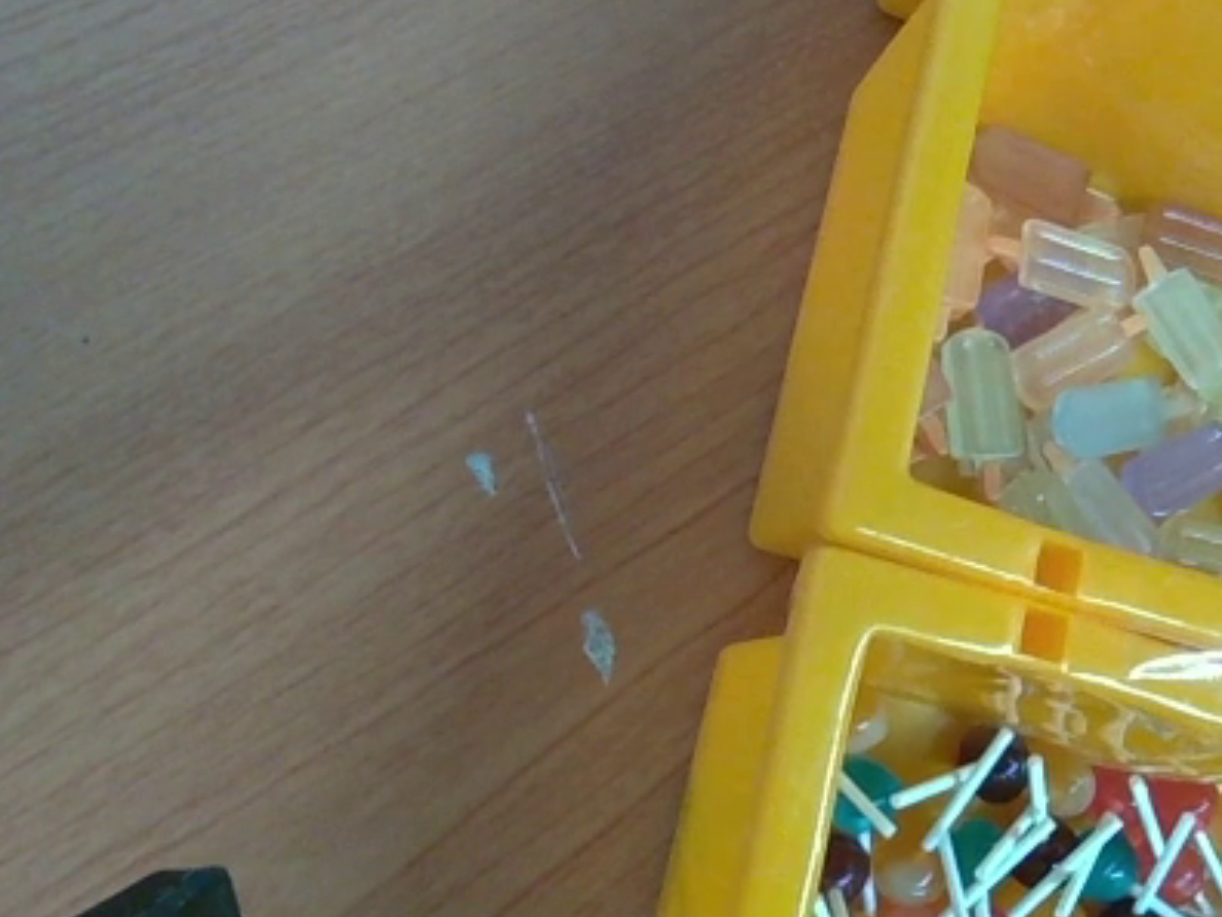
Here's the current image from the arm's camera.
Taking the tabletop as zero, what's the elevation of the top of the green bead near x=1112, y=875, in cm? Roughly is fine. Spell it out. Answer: Two centimetres
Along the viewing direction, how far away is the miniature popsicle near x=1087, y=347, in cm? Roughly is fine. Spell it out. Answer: Twenty-six centimetres
